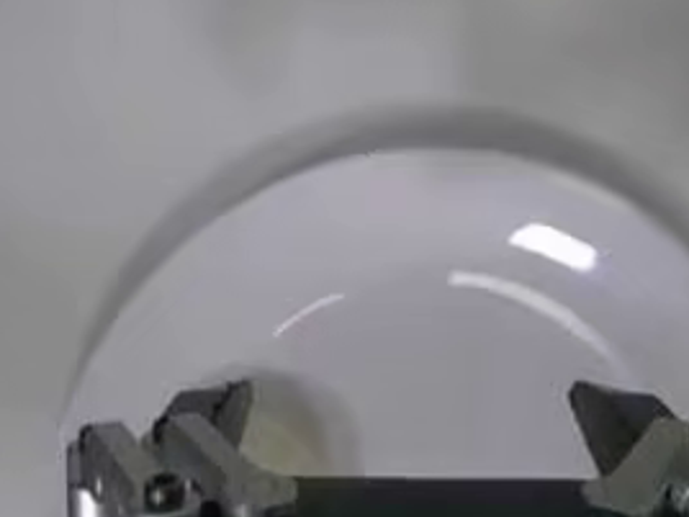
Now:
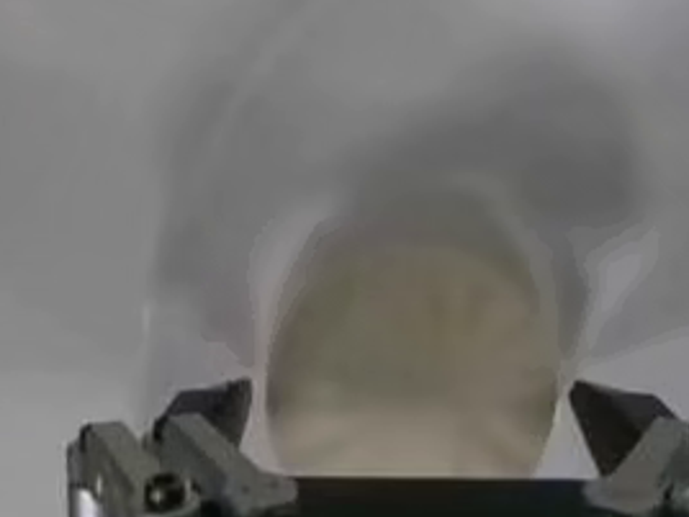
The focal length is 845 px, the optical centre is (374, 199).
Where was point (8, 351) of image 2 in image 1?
out of view
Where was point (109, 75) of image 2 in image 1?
[39, 271]
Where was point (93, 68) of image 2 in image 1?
[28, 264]
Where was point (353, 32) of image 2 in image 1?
[212, 256]
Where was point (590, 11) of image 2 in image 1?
[374, 245]
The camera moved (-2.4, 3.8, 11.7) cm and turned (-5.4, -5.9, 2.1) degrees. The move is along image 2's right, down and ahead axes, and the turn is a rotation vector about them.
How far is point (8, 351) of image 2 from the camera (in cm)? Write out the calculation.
In image 1: out of view, so can't triangulate
Estimated depth ~ 25.9 cm
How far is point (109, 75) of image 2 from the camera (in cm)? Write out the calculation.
In image 1: (39, 271)
Lens distortion: small
With the camera's turn undone = (39, 271) rotated by (5.4, 5.9, -2.1) degrees = (139, 200)
Shift in y = 200 - 75 = 125 px
Pixels from centre = 200 - 199 = 1 px
Depth = (focal length * move down - pixels from centre * move ahead) / shift = (845 * 3.8 - 1 * 11.7) / 125 = (3211 - 11.7) / 125 = 3199.3 / 125 = 25.6 cm
